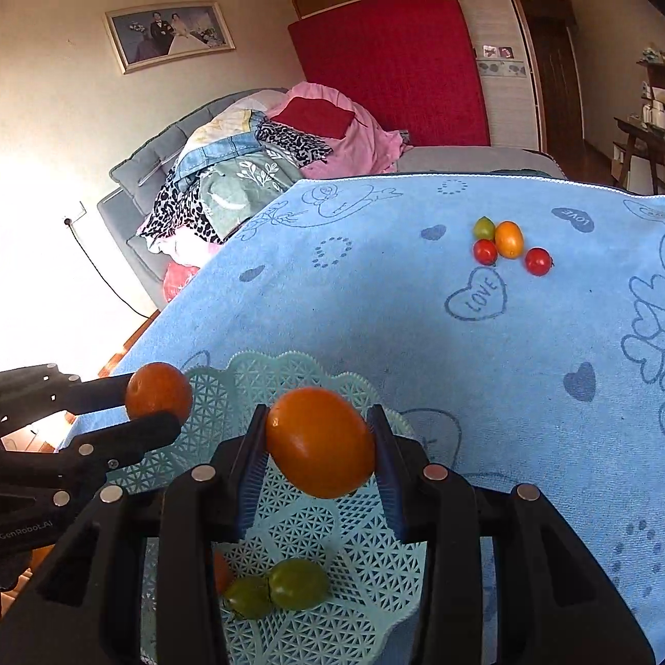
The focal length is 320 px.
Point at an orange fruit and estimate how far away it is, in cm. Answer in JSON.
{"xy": [318, 439], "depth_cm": 9.7}
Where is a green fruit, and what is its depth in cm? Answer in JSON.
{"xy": [298, 582], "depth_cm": 12.7}
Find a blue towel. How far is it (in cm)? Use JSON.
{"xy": [582, 382], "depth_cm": 17.2}
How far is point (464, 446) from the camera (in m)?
0.181
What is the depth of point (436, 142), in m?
2.443
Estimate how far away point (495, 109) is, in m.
2.067
